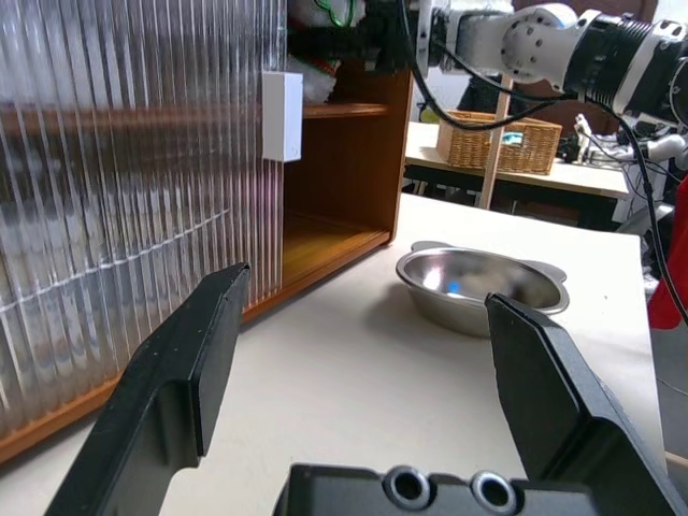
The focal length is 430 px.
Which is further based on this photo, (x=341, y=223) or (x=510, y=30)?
(x=341, y=223)

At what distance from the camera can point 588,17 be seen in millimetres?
310

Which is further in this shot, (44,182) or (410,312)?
(410,312)

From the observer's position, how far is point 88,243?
0.710ft

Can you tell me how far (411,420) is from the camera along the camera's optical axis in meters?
0.261

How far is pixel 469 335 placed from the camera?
0.351 m

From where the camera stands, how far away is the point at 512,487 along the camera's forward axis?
0.198ft

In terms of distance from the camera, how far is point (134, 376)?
0.068 meters

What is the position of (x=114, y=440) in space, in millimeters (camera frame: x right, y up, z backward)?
(-33, -26, -61)

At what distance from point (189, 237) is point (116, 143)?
0.073m

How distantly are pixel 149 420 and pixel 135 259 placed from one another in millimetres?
199

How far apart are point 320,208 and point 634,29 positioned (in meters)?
0.357

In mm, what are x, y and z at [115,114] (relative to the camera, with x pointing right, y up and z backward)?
(-114, 73, -211)

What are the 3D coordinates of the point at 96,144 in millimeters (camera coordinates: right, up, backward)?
(-121, 56, -207)

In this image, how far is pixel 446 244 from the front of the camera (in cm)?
53.3

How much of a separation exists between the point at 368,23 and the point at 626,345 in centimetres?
35.0

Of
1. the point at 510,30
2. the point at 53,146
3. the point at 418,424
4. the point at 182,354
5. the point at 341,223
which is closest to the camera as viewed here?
the point at 182,354

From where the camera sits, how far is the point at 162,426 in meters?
0.069

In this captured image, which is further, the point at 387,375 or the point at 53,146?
the point at 387,375

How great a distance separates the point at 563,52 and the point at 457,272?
0.205m

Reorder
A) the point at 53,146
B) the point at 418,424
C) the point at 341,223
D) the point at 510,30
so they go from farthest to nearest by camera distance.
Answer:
the point at 341,223, the point at 510,30, the point at 418,424, the point at 53,146

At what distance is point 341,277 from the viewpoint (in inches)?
17.12
